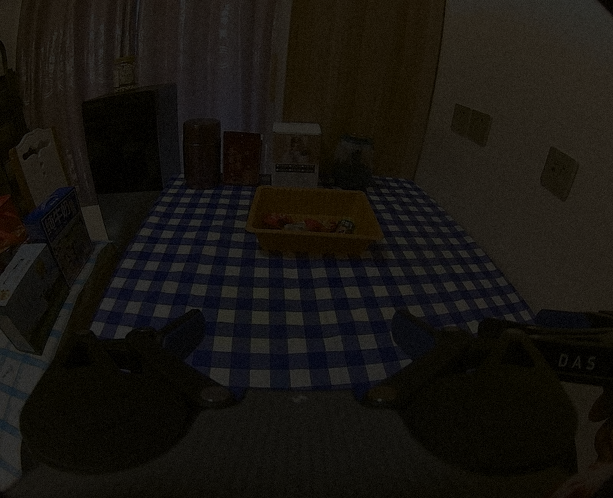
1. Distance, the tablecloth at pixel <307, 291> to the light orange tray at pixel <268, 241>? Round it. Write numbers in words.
fourteen centimetres
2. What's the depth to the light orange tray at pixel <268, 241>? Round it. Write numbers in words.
fifty-eight centimetres
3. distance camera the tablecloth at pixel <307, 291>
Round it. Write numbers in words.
fifty-one centimetres
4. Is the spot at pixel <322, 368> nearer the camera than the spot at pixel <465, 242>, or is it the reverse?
the spot at pixel <322, 368>
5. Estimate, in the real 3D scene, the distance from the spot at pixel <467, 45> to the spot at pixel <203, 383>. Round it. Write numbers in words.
ninety-nine centimetres
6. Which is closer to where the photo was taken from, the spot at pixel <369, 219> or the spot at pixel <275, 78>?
the spot at pixel <369, 219>
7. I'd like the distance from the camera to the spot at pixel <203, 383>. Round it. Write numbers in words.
six centimetres
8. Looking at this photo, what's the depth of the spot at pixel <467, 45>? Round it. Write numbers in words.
sixty centimetres
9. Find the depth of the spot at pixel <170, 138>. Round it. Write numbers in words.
one hundred one centimetres
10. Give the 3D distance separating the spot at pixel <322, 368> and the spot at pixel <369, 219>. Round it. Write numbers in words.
thirty-six centimetres
